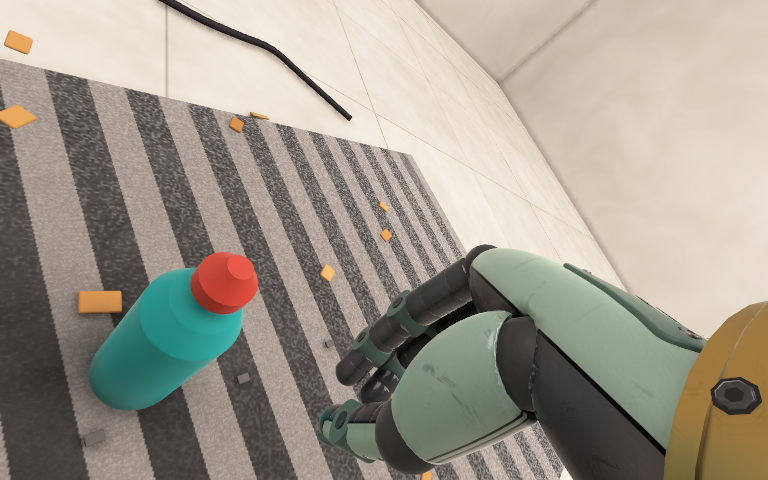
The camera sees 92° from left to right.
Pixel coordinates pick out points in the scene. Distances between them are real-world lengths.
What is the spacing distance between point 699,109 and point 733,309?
117.0cm

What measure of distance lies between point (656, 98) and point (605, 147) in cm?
39.1

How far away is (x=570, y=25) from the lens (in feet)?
9.320

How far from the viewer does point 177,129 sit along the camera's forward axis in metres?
0.475

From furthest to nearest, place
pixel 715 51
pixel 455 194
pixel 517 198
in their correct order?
pixel 715 51 → pixel 517 198 → pixel 455 194

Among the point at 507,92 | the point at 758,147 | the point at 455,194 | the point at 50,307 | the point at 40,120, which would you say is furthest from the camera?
the point at 507,92

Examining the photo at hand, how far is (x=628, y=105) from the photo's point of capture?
2.473 meters

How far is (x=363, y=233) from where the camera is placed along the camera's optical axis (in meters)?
0.643

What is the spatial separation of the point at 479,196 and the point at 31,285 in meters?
1.127

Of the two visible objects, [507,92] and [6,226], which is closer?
[6,226]

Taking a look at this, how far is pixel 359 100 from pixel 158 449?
849 millimetres

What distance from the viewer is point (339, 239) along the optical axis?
0.588m

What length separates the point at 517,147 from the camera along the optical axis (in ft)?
7.337

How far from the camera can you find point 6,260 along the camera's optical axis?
11.40 inches

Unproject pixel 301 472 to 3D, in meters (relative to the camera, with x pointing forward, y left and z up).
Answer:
(0.362, 0.080, -0.227)

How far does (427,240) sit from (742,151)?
2312 mm

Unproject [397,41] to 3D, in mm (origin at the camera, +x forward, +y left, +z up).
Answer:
(1539, -56, 823)

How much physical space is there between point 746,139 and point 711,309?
955mm

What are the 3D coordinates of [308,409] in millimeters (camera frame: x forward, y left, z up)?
(401, 82, -183)

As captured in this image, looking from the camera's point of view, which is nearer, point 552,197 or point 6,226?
point 6,226

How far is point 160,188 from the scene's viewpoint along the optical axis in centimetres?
41.5

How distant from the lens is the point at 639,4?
2530 millimetres

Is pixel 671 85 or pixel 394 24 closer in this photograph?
pixel 394 24
